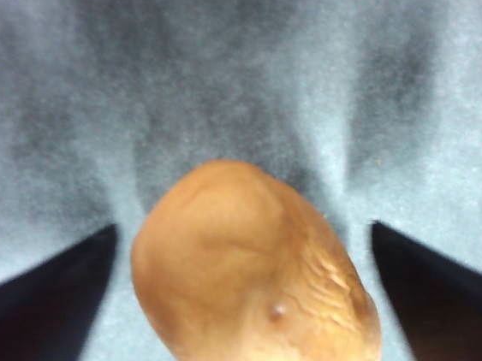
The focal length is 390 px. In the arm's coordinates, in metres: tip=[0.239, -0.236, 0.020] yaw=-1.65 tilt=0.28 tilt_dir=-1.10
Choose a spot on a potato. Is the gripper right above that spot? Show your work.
Potato: at (251, 271)
Going straight down, the gripper lands at: (244, 234)
Error right in the picture ≈ -0.008 m
Error up in the picture ≈ 0.007 m, ignoring height (the point only appears below the landing spot because of the viewpoint)
Picture right, in the arm's axes = (cos(yaw), sin(yaw)) = (cos(-1.65), sin(-1.65)) = (-0.079, -0.997)
Picture up, in the arm's axes = (-sin(yaw), cos(yaw)) = (0.997, -0.079)
Move = error right × picture right + error up × picture up = -0.008 × (-0.079, -0.997) + 0.007 × (0.997, -0.079) = (0.008, 0.007) m
Target = tip + move = (0.239, -0.236) + (0.008, 0.007) = (0.247, -0.229) m
Length of the move = √(0.008² + 0.007²) = 0.011 m
Lined up (within 0.02 m)? 0.011 < 0.02, so yes
